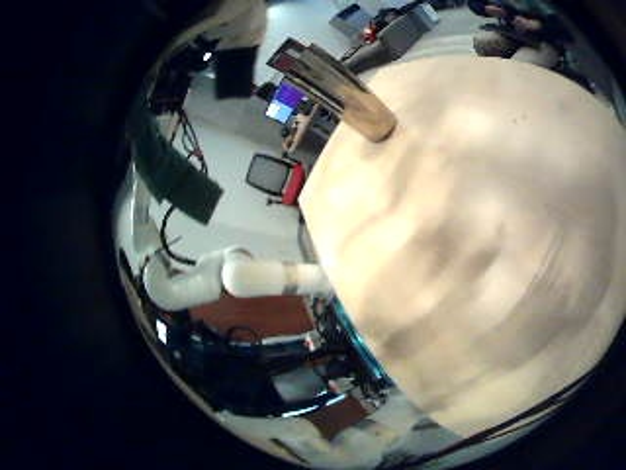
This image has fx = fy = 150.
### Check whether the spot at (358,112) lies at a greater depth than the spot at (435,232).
yes

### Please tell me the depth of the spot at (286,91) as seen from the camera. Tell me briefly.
1233 millimeters, roughly.

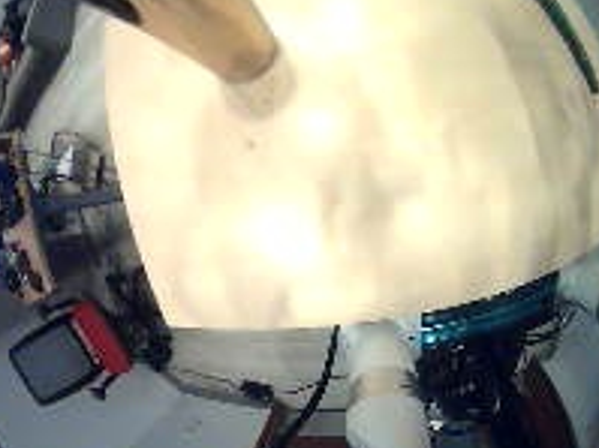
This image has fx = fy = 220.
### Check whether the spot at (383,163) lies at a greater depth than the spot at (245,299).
no

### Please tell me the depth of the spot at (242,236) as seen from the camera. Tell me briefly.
331 millimeters, roughly.

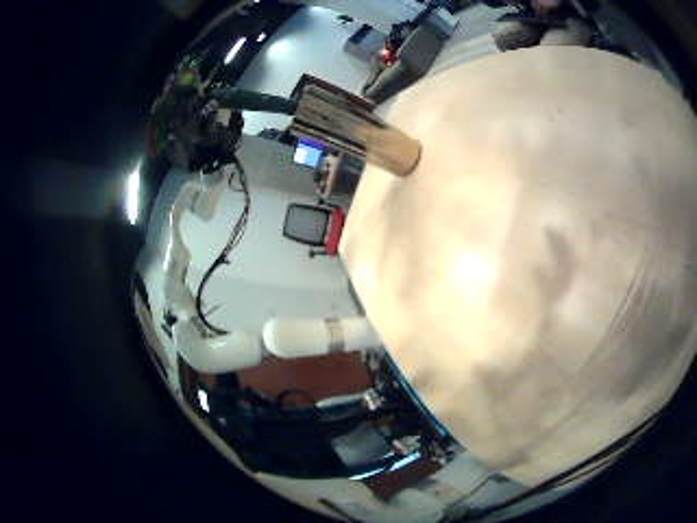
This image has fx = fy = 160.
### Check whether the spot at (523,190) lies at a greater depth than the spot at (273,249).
no

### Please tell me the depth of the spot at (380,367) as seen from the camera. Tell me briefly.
389 millimeters, roughly.

